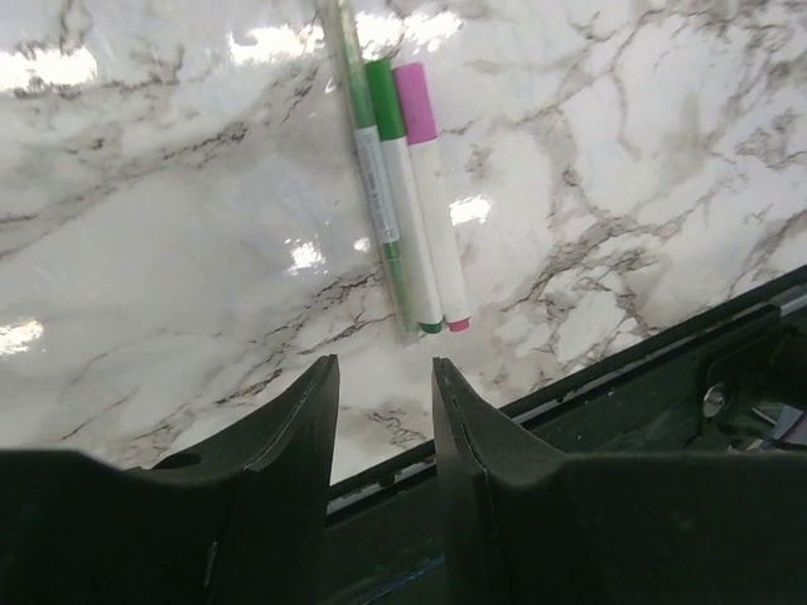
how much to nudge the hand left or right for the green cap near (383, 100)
0.3cm left.
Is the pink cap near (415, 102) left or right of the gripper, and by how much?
1.0cm right.
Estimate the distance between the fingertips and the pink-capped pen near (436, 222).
9.3cm.
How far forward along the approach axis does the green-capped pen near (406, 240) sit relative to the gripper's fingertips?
8.4cm.
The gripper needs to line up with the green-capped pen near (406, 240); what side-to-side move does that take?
0.6cm right.
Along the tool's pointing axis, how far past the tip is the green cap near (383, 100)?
10.8cm.
